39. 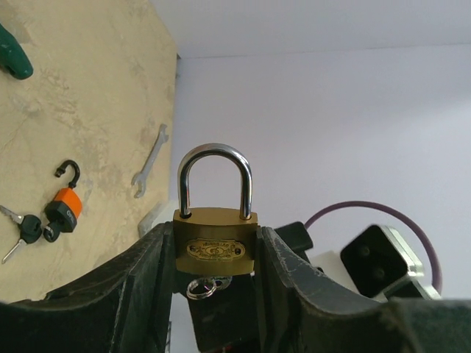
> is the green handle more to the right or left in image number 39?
left
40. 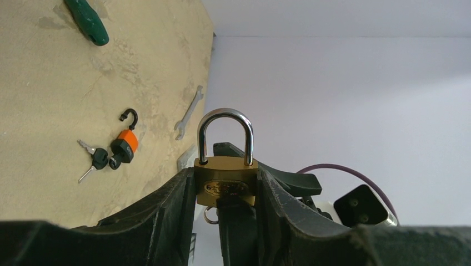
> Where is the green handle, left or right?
left
